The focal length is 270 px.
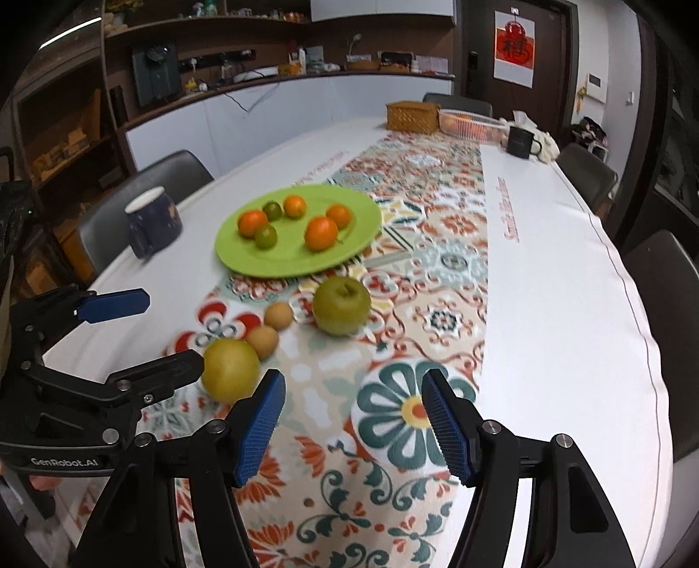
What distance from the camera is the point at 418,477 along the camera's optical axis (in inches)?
5.94

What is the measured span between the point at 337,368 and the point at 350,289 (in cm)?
6.4

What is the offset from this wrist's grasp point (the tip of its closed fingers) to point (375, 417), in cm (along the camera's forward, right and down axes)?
(5.4, 1.5, 4.9)

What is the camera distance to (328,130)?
80.6cm

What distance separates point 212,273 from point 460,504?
1.136ft

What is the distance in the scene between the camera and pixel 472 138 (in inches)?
28.21

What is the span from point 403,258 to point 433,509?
0.251 metres

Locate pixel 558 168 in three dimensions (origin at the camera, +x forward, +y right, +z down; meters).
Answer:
(0.620, 0.683, -0.441)

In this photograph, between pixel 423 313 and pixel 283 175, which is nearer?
pixel 423 313

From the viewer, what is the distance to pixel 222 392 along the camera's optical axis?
16.7 centimetres

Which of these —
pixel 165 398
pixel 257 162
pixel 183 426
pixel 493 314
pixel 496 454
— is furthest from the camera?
pixel 257 162

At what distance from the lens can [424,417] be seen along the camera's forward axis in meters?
0.181

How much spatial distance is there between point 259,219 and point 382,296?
18.3cm

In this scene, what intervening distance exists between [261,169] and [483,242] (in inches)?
19.90

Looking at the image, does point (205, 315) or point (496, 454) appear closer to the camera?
point (496, 454)

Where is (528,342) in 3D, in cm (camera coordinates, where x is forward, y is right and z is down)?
(21.8, 16.8, 4.0)

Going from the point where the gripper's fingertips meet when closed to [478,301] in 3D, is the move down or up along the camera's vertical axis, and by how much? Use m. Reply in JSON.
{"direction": "up", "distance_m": 0.036}

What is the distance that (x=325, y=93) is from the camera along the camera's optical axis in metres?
1.517

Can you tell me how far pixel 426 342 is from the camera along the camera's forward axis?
0.226 meters

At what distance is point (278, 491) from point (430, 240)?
310 mm

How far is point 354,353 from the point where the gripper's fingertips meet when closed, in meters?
0.094

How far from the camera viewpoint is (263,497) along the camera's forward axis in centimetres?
14.2

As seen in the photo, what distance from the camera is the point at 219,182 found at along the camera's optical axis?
52.9 cm

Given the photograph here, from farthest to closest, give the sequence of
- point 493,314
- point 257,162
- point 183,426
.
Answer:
point 257,162
point 493,314
point 183,426

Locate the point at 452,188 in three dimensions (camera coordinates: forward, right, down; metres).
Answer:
(0.439, 0.180, -0.206)

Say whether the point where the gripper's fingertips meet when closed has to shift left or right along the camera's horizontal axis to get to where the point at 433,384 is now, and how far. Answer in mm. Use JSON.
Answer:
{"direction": "right", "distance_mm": 32}

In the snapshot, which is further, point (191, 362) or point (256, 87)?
point (256, 87)
